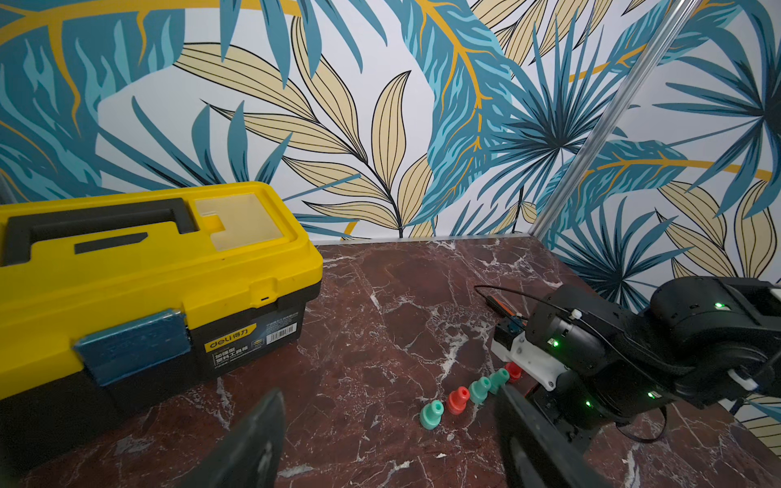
sideways move to the toolbox near x=138, y=270: Left 22 cm.
the toolbox near x=138, y=270 forward offset from the gripper tips along the gripper's pointing direction: 14 cm.
